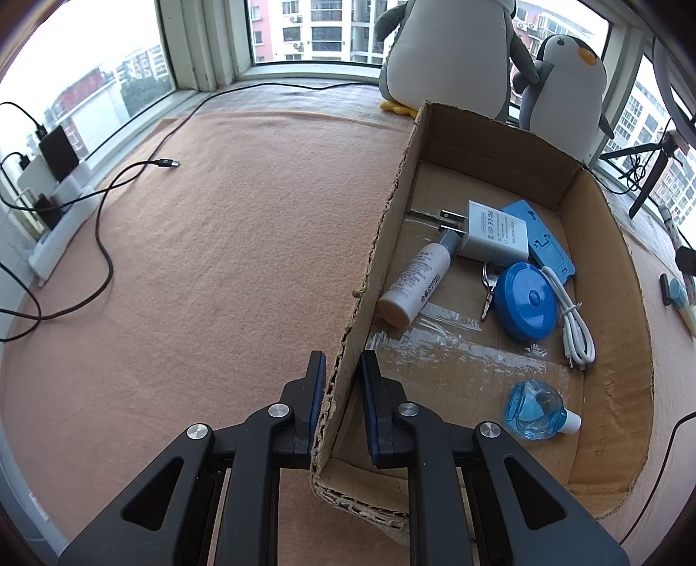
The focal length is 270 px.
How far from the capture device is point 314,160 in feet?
0.730

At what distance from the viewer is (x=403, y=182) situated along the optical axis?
0.453 feet

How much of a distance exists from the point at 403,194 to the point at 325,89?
12.80 inches

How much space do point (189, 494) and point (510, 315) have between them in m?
0.162

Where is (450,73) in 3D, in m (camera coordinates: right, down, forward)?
(0.127, -0.254, 0.219)

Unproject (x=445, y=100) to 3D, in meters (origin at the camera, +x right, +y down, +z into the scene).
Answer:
(0.125, -0.231, 0.250)

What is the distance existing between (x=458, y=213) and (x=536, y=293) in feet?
0.279

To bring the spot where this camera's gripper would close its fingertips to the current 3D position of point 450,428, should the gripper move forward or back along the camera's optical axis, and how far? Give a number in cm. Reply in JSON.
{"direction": "back", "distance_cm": 5.8}

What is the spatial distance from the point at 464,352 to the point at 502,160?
17.9cm

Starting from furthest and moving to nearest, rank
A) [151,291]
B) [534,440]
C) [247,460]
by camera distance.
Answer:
[151,291]
[534,440]
[247,460]

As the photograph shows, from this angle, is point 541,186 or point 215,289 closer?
point 215,289

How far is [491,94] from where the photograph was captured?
0.229 metres

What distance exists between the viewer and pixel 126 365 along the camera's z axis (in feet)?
0.419

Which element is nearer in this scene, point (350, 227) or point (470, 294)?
point (470, 294)

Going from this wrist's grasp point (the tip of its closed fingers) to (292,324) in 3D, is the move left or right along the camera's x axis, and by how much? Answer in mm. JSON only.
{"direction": "left", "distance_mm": 28}

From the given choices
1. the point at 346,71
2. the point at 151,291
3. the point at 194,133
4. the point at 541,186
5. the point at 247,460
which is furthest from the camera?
the point at 346,71

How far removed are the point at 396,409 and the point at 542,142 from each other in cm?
24.3

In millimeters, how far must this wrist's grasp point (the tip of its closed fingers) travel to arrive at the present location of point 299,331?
30

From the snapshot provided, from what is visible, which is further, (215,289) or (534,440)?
(215,289)

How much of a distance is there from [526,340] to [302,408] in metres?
0.130

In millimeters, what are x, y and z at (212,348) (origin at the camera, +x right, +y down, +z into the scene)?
(-74, 34, 138)

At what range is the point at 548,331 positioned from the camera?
126mm

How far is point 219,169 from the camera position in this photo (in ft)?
0.722

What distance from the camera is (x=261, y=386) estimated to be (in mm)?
129

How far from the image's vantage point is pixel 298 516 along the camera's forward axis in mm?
96

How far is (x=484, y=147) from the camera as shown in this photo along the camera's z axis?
0.618 ft

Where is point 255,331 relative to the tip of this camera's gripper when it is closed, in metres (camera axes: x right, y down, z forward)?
(-0.049, -0.011, 0.013)
